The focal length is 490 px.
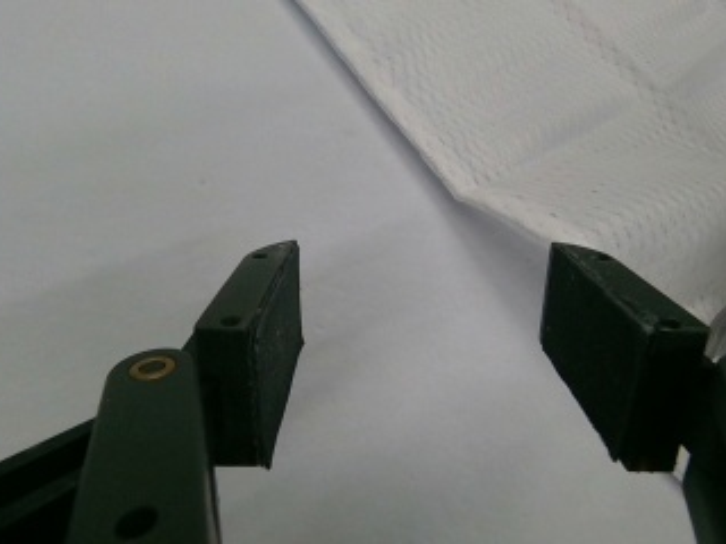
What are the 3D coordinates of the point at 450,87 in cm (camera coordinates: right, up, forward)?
(3.6, 7.7, 20.4)

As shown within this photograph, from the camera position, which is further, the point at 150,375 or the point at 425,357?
the point at 425,357

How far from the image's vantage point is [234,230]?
0.517ft

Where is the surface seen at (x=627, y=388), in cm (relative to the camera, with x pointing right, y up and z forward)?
(4.1, -1.8, 7.4)

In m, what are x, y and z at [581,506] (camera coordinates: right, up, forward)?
(0.068, -0.072, 0.149)

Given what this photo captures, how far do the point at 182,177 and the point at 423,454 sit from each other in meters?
0.115

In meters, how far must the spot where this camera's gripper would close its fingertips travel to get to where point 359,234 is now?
0.061

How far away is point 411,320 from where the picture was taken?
6.33 inches

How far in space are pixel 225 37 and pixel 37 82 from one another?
0.066 meters

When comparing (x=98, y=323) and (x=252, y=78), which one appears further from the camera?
(x=252, y=78)

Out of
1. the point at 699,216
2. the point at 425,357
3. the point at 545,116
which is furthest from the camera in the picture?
the point at 545,116

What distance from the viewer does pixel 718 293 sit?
19.0 centimetres

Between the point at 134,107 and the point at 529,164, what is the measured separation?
147 mm

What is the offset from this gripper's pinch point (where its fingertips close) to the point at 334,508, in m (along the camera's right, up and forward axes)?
(-0.020, -0.062, 0.020)

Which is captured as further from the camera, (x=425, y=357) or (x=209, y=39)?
(x=209, y=39)

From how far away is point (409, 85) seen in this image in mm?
198

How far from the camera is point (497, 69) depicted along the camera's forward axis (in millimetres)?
216

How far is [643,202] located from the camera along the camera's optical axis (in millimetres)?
182

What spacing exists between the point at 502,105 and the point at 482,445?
0.457 feet

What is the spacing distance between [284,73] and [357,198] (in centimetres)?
5.9

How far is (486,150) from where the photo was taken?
7.63 inches

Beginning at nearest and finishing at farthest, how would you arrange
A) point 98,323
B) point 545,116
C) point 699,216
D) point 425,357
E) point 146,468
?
1. point 146,468
2. point 98,323
3. point 425,357
4. point 699,216
5. point 545,116

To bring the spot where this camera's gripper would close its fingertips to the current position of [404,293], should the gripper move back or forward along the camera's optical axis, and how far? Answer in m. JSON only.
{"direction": "forward", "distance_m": 0.053}

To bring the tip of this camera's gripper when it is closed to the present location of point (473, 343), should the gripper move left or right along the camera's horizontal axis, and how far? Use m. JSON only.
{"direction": "right", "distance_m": 0.024}

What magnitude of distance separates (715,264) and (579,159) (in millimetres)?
66

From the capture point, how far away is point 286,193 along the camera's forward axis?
16.8 centimetres

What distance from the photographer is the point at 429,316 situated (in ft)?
0.534
